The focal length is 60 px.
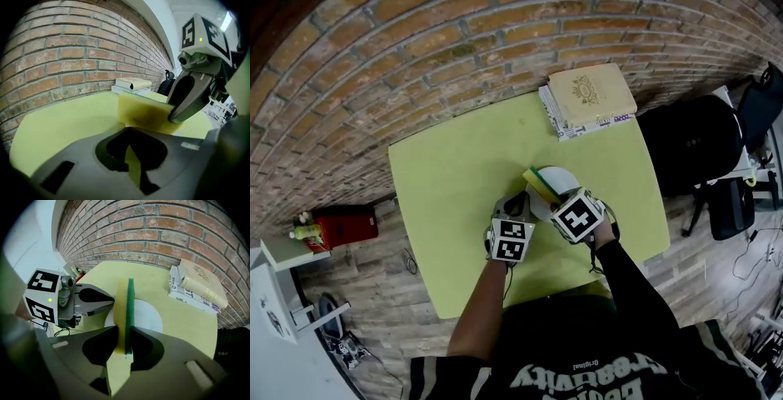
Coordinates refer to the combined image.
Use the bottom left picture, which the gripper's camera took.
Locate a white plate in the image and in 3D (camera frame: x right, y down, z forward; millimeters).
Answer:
(148,315), at (63, 48, 155)

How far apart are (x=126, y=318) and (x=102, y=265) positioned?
0.460m

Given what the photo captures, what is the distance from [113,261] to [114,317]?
1.463ft

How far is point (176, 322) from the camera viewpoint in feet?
0.428

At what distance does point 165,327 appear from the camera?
13.2 centimetres

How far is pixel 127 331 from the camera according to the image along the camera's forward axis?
93 mm

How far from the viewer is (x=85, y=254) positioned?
0.508 meters

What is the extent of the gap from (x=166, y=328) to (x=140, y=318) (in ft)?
0.249

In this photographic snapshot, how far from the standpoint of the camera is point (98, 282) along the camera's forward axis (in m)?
0.291

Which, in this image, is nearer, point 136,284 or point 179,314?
point 179,314

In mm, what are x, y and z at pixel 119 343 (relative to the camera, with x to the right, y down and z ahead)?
(-12, 83, 91)

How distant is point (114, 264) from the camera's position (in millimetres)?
367

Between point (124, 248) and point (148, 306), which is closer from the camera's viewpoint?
point (148, 306)

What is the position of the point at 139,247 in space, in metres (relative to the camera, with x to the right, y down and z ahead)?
(0.072, -0.260, 0.247)

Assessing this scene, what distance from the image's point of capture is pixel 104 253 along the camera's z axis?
38.5 centimetres

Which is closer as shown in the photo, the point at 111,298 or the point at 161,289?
the point at 111,298

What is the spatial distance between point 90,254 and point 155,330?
756 millimetres

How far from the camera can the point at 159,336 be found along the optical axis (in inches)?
2.41
